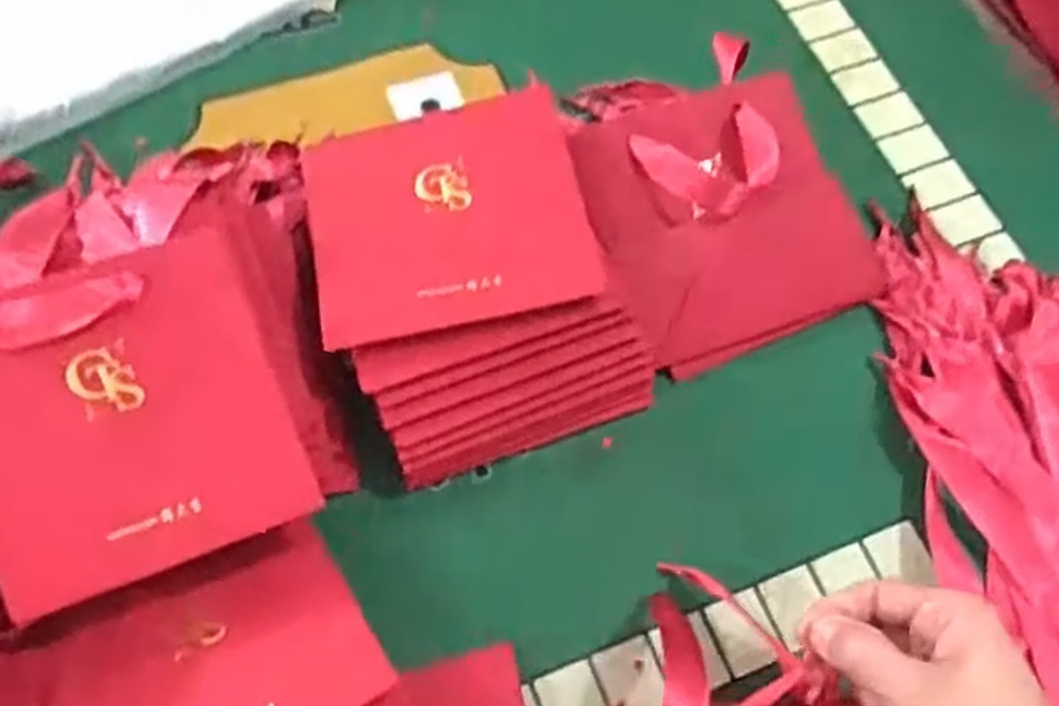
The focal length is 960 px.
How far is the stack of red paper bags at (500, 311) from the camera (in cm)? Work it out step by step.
Edges: (399, 123), (521, 455)
Actual size ≈ 19.2 cm
Apparent size = sqrt((521 - 399)^2 + (455 - 123)^2) = 354 px
Distance = focal length * actual size / apparent size = 960 * 19.2 / 354 = 52.1 cm
